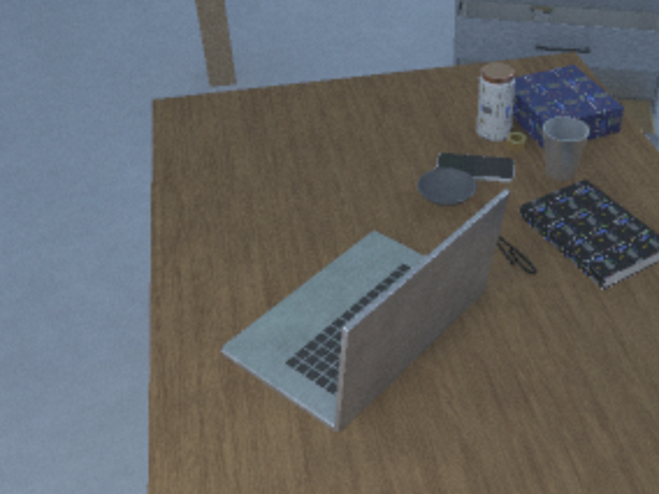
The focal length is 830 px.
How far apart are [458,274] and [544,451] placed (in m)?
0.261

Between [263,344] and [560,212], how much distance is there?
55.0 centimetres

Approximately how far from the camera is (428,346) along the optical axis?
48.11 inches

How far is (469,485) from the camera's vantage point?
104.6cm

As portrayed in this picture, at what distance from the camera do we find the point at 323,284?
4.348 feet

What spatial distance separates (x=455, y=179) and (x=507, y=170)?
0.103 metres

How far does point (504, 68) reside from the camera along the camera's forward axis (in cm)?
154.7

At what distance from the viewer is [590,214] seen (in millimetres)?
1388

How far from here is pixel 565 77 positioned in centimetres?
167.5

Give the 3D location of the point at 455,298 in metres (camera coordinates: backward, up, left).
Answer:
(-1.205, -0.074, -0.184)

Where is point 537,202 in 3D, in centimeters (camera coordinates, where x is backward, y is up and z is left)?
(-142.2, 7.6, -36.3)

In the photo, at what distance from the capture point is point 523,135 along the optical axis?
159.1cm

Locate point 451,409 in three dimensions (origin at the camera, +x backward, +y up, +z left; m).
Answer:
(-1.136, -0.220, -0.167)

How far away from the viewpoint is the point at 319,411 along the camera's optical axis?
114.0 centimetres

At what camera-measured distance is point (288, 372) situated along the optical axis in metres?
1.196
